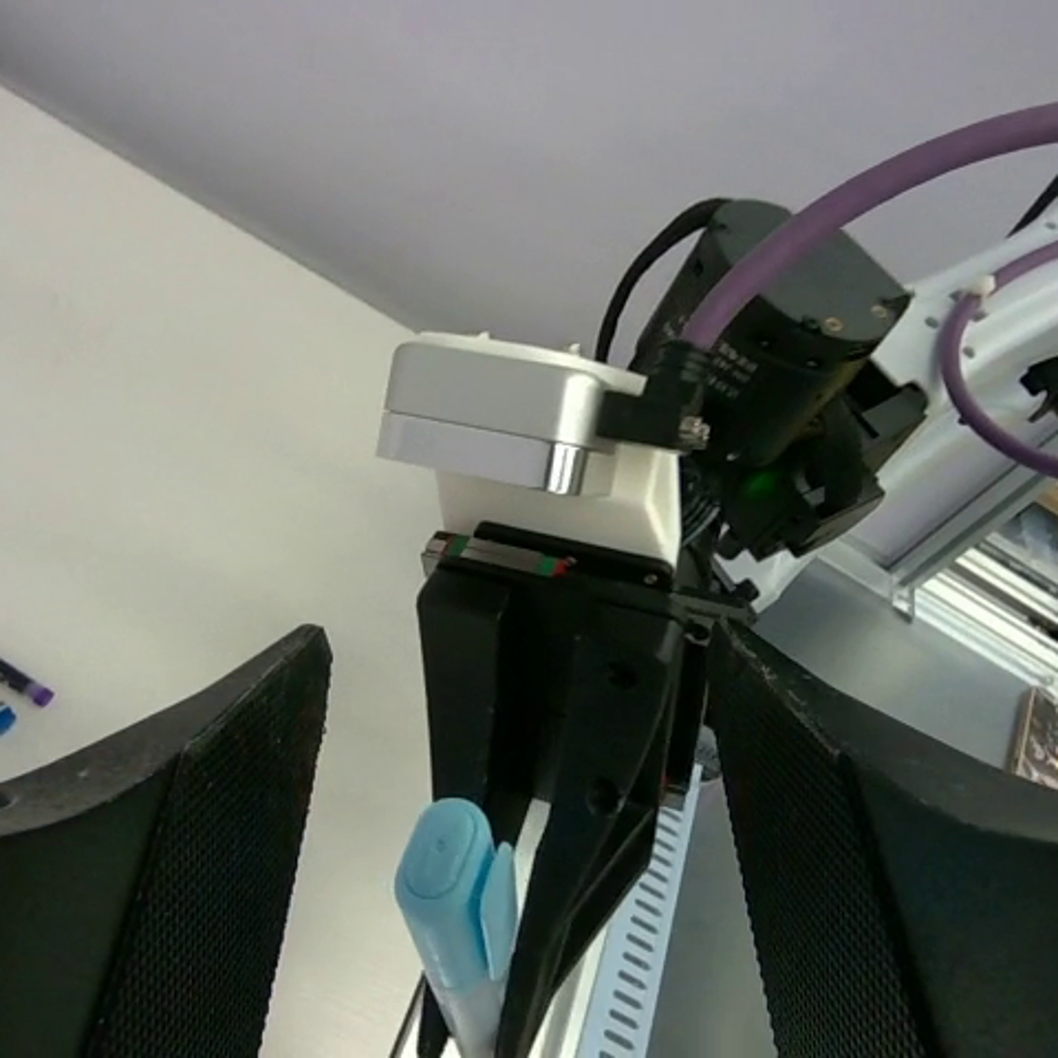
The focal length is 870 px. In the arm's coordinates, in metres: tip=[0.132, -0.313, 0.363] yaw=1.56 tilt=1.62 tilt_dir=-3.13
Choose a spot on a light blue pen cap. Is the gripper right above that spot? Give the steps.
Light blue pen cap: at (457, 898)
Where the gripper would land: below the image
Gap right in the image: about 0.004 m
Gap up in the image: about -0.032 m (as if seen from straight overhead; perspective puts the point's pixel above the landing spot)
Image right, in the arm's axes = (cos(yaw), sin(yaw)) = (cos(1.56), sin(1.56)) = (0.011, 1.000)
Image up, in the arm's axes = (-sin(yaw), cos(yaw)) = (-1.000, 0.011)
Move = gap right * image right + gap up * image up = 0.004 * (0.011, 1.000) + (-0.032) * (-1.000, 0.011) = (0.032, 0.004) m
Target = tip + move = (0.132, -0.313) + (0.032, 0.004) = (0.164, -0.309) m
Length of the move = sqrt(0.032^2 + 0.004^2) = 0.032 m
Lined up (within 0.02 m)? 0.032 >= 0.02, so no
